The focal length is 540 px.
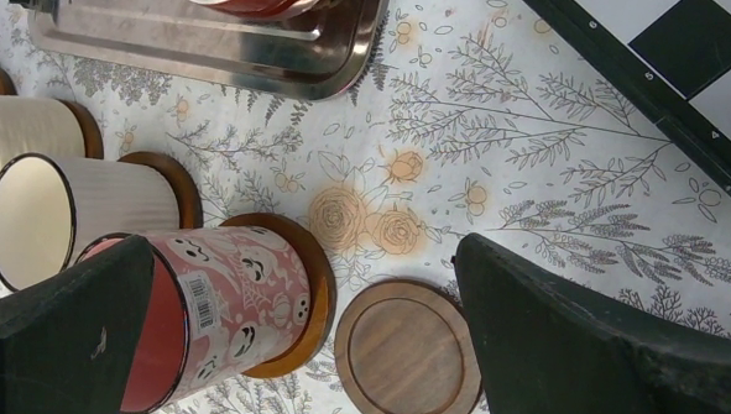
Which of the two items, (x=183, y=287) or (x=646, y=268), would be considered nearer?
(x=183, y=287)

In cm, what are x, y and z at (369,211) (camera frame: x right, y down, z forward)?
(0.1, 0.3, 33.2)

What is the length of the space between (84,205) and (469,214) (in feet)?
0.729

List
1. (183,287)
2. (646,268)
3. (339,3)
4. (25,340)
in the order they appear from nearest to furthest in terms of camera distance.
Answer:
(25,340), (183,287), (646,268), (339,3)

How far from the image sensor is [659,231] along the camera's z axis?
0.274m

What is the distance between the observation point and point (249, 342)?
276 millimetres

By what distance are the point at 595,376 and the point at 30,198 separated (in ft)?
1.152

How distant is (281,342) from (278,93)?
162mm

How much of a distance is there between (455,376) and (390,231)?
0.088 m

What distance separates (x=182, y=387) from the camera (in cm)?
23.7

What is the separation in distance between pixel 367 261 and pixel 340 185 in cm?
5.0

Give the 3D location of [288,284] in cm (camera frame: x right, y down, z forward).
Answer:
(-4.5, 4.5, 31.0)

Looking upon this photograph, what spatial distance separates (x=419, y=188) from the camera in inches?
12.58

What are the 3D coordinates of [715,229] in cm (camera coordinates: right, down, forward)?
(16.1, 1.0, 26.5)

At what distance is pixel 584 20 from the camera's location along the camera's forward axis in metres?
0.266

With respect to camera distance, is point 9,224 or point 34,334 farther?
point 9,224

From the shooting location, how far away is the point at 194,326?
0.765 feet

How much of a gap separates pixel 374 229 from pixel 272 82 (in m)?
0.122

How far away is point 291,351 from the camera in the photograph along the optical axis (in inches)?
13.45

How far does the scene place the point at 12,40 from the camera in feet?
1.565

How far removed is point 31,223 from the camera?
0.332m

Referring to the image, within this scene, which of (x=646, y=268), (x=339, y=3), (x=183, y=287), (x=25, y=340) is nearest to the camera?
(x=25, y=340)

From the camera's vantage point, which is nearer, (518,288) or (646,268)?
(518,288)
